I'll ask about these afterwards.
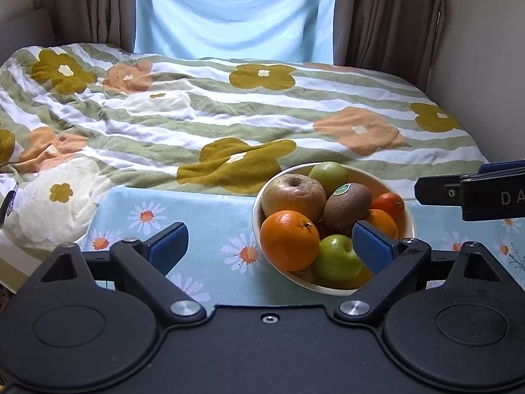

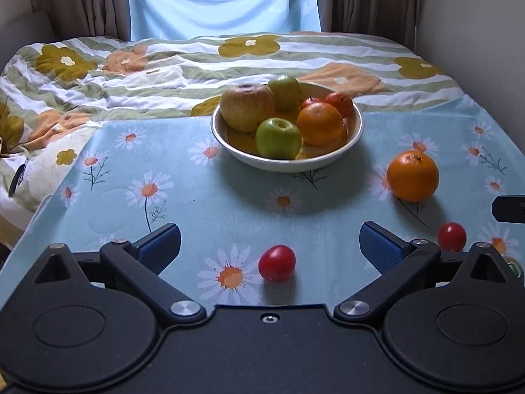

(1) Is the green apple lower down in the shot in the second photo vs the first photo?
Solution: No
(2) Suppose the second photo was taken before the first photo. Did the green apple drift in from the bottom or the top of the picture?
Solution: The top
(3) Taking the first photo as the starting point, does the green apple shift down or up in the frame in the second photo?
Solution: Up
